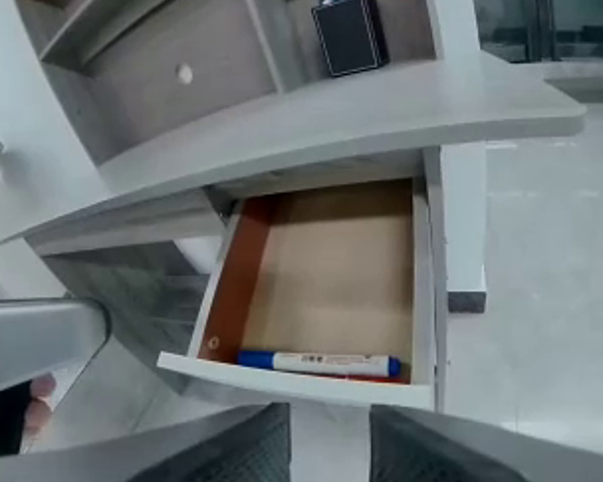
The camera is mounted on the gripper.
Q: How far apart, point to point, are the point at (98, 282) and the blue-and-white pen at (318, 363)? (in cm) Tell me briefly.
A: The distance is about 73.3 cm.
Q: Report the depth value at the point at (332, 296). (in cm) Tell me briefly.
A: Somewhere near 27.3 cm.
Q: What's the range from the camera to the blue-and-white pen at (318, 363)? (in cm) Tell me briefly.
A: 22.8 cm from the camera.
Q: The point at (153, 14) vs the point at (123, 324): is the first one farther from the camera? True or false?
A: false
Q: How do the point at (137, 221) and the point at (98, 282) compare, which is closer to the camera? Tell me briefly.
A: It's the point at (137, 221).
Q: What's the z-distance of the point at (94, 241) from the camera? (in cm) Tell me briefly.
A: 42.8 cm, roughly.
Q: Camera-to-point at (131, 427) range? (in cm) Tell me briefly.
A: It's 87.0 cm away.
